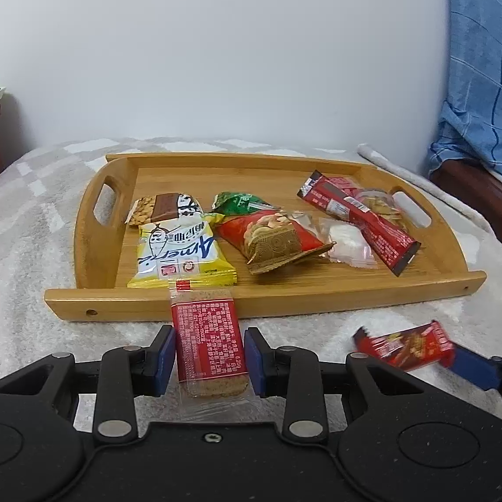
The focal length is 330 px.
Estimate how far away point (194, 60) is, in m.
0.529
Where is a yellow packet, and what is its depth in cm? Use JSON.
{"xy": [179, 253], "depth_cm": 23.4}
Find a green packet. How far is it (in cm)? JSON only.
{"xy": [241, 203], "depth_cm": 29.0}
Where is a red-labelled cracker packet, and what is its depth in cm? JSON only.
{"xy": [210, 340], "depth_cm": 15.1}
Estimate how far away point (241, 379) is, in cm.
14.1
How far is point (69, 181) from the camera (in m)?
0.387
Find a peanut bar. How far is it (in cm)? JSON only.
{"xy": [166, 207], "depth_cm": 29.2}
